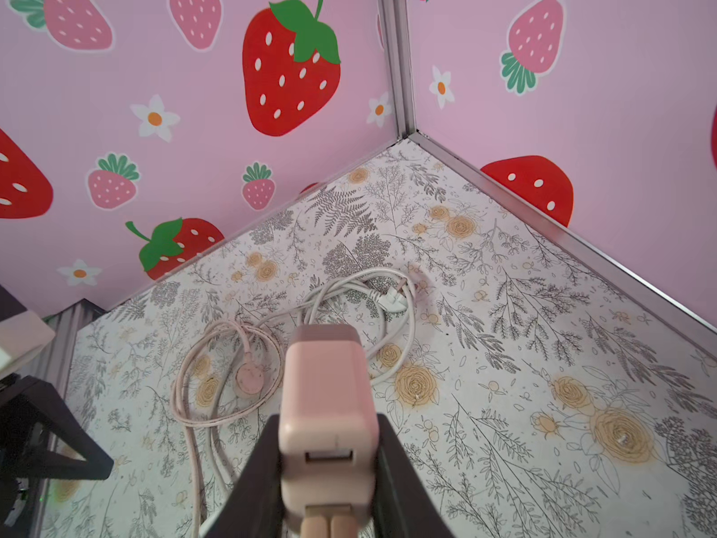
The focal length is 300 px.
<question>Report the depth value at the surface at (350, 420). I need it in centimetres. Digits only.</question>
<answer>7.5</answer>
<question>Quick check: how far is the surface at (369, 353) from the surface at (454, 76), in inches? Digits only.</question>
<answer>15.9</answer>
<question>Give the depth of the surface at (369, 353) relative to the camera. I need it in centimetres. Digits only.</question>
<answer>36.3</answer>
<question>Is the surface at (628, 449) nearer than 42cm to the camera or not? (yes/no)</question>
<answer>yes</answer>
